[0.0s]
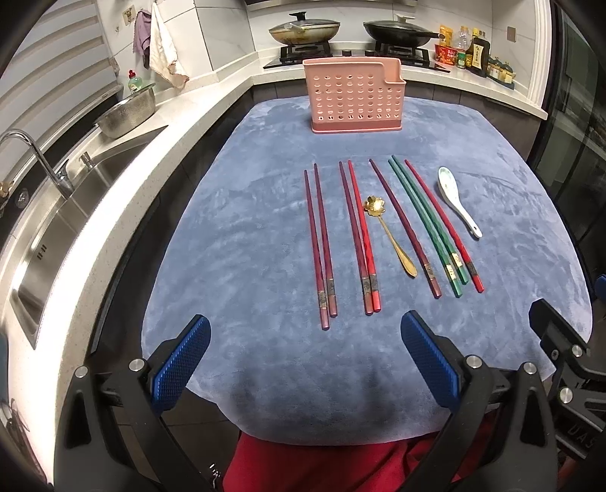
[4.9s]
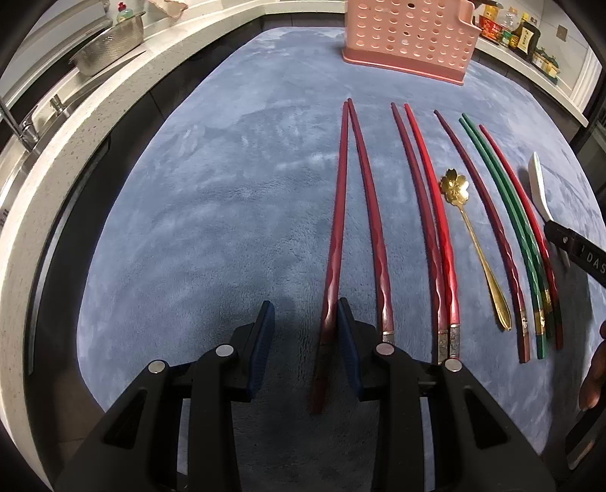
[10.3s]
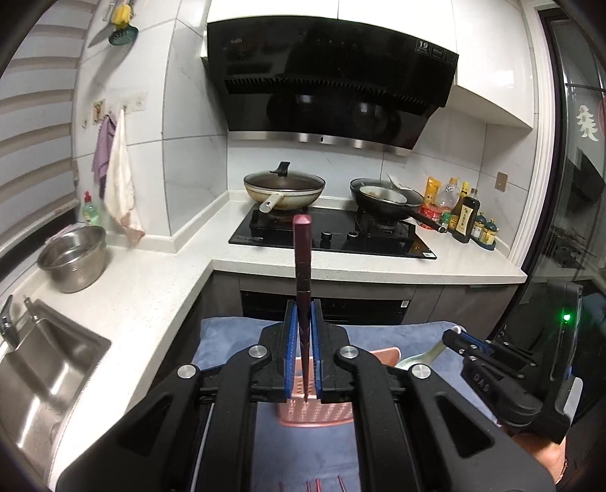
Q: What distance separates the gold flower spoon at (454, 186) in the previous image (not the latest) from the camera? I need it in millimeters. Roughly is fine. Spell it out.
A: one hundred thirty-nine millimetres
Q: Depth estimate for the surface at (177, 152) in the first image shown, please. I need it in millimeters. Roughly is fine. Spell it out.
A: three hundred eighty-three millimetres
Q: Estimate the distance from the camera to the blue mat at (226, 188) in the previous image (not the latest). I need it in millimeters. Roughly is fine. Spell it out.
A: one hundred fifty-seven millimetres
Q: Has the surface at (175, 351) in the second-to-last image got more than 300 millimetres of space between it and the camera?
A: no
